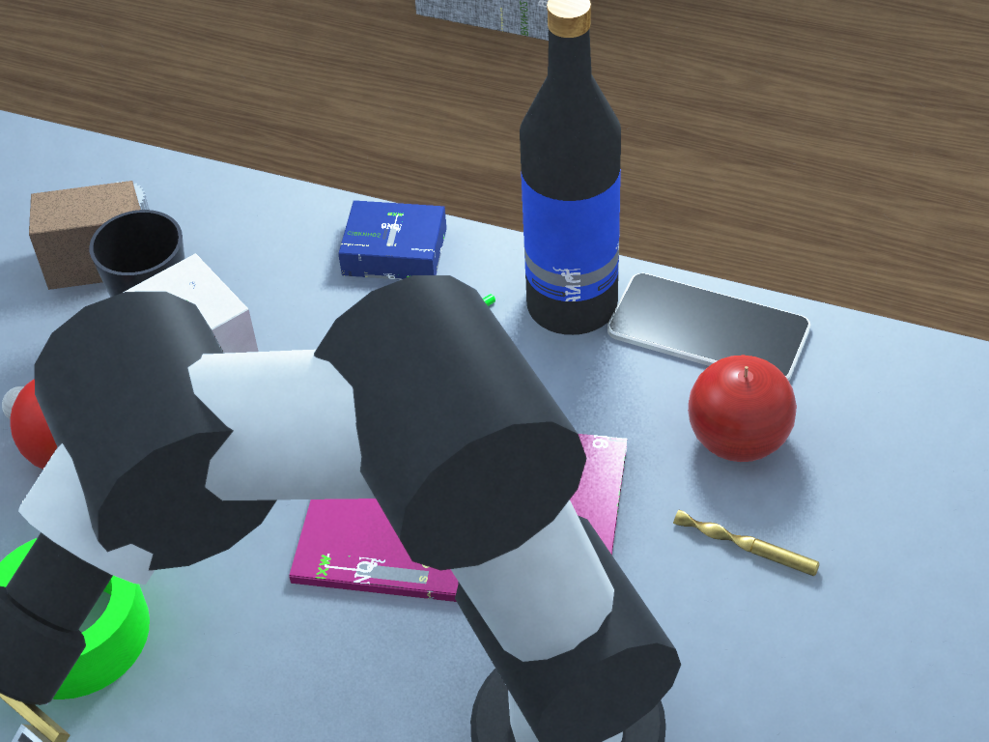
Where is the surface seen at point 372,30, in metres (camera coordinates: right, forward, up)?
(-0.213, 2.880, 0.592)

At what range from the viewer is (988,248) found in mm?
2472

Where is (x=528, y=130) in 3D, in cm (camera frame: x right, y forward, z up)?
(2.5, 122.2, 17.7)

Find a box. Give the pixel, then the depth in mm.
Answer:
(392, 240), 1395 mm

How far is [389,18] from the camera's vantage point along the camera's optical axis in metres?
2.899

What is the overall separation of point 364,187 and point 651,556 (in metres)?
1.507

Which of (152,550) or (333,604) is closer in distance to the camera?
(152,550)

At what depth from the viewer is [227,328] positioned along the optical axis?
121.6 centimetres

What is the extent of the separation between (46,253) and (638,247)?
1.274 metres

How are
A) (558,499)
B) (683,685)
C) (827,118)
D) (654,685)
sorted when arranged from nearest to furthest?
1. (558,499)
2. (654,685)
3. (683,685)
4. (827,118)

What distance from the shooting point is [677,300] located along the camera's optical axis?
53.61 inches

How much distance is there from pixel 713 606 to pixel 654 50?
1784 mm

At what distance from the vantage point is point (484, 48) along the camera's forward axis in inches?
111.55

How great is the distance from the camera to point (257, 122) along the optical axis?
8.969 ft

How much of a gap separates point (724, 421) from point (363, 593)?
0.292 meters

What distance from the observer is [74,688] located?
3.751 feet

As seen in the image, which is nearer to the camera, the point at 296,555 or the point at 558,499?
the point at 558,499

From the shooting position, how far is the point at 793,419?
123.1cm
